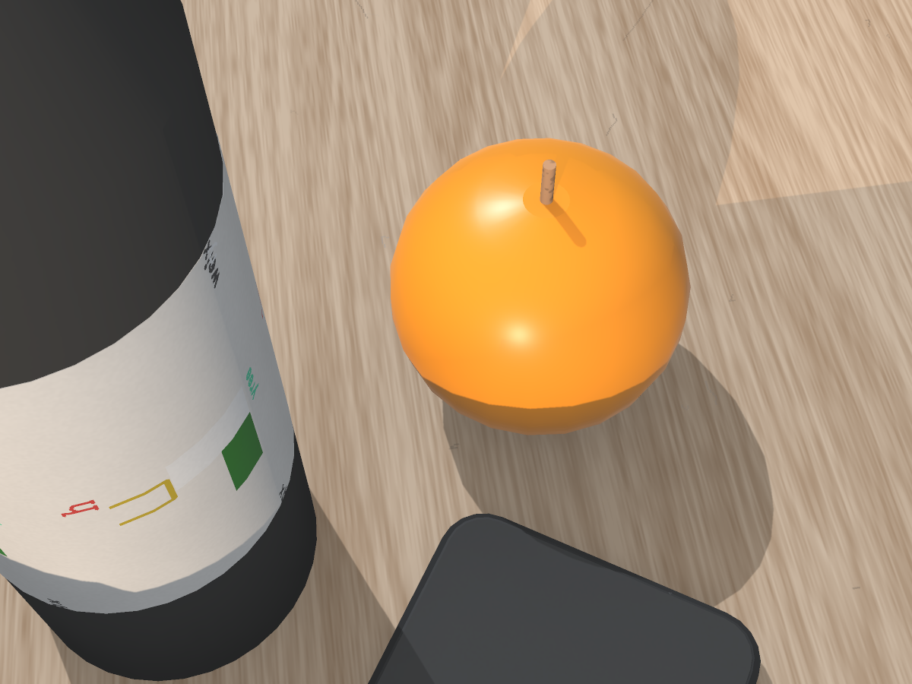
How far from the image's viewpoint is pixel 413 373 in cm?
27.3

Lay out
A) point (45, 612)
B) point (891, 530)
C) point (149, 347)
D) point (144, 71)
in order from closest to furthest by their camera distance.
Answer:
point (144, 71), point (149, 347), point (45, 612), point (891, 530)

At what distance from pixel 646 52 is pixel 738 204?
0.190 feet

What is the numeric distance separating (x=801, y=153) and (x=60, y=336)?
22.6 cm

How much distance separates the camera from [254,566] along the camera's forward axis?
213mm

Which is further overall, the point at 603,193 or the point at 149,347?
the point at 603,193

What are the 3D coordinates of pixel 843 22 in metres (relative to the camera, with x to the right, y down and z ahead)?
(0.111, -0.091, 0.334)

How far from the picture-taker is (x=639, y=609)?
9.19 inches

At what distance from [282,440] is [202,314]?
55mm

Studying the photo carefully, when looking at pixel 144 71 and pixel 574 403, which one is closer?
pixel 144 71

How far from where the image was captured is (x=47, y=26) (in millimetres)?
114

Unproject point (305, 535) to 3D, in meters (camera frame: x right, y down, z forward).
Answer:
(-0.030, 0.039, 0.235)

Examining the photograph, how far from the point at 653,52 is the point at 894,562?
0.510ft

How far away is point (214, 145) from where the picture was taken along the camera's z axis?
15.0cm

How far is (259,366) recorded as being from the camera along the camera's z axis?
0.182 meters

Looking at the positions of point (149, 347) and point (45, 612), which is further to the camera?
point (45, 612)

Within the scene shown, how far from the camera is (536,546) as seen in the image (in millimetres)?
241

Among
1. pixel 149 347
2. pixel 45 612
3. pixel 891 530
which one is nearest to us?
pixel 149 347

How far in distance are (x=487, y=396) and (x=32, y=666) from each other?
0.107 metres

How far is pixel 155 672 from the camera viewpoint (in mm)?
230

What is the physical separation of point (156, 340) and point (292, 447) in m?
0.072

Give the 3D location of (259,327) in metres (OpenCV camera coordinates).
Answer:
(-0.030, -0.002, 0.181)

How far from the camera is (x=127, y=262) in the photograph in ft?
0.439
